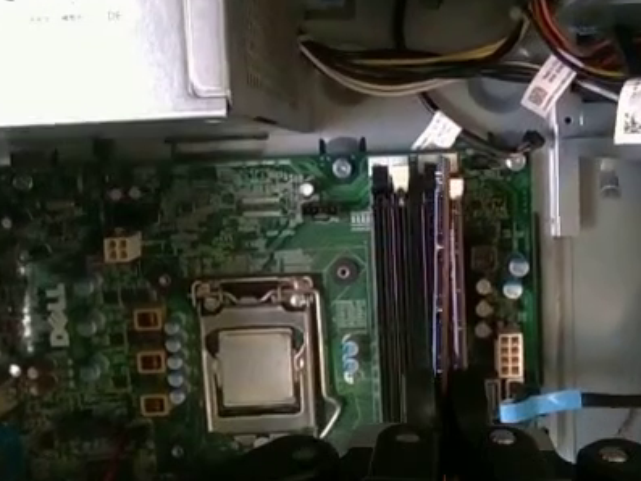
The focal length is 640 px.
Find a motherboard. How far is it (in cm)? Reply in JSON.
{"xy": [162, 318], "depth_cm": 26.6}
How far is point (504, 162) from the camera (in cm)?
26.8
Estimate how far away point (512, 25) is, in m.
0.272
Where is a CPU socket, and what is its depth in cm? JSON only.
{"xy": [263, 355], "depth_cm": 26.6}
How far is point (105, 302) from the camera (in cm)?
26.7
